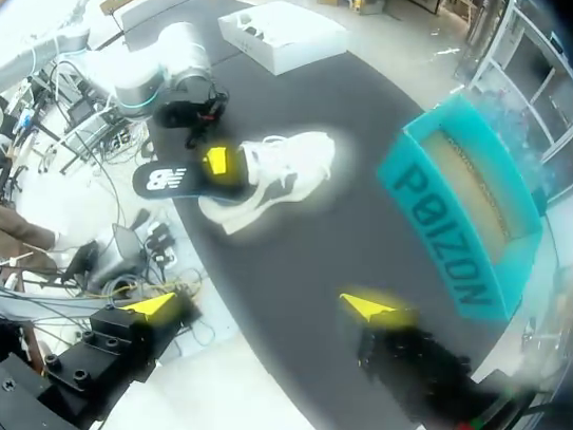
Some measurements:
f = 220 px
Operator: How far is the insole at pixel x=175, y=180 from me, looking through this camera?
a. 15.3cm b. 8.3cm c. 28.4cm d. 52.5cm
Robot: c. 28.4cm
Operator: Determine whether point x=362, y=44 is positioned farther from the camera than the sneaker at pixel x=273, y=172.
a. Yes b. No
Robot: a. Yes
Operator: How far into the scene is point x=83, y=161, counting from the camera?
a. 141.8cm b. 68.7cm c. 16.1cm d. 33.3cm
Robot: a. 141.8cm
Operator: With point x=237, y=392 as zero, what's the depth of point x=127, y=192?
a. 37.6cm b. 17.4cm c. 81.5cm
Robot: a. 37.6cm
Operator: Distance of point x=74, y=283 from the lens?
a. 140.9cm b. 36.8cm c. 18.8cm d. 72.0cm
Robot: d. 72.0cm
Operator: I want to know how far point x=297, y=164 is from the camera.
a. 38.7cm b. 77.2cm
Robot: a. 38.7cm
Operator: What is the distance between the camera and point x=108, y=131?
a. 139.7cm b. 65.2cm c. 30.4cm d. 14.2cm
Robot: a. 139.7cm
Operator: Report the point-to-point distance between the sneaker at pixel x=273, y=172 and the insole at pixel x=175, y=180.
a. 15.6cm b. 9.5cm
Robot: a. 15.6cm
